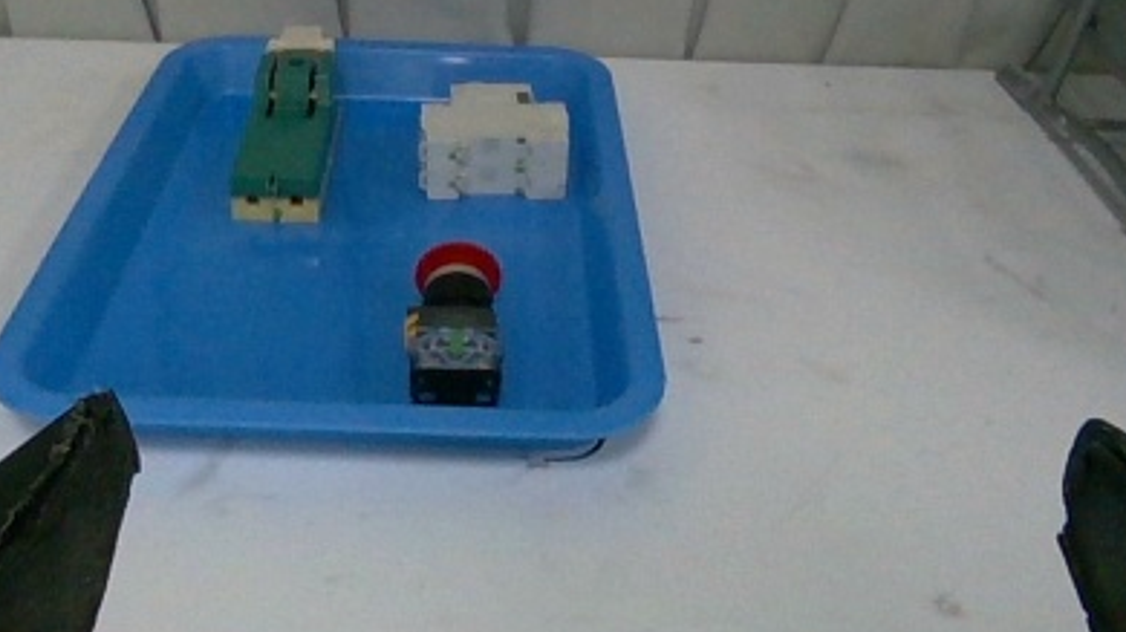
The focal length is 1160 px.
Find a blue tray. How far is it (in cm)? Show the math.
Position in the image: (223, 324)
Endpoints: (61, 228), (641, 254)
Apparent span = sqrt((641 - 61)^2 + (254 - 228)^2) = 581 px
Actual span ≈ 26.0 cm
Distance = focal length * actual span / apparent span = 1160 * 26.0 / 581 = 51.9 cm
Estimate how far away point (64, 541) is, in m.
0.087
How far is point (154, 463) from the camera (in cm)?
43.9
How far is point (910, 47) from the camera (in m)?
0.742
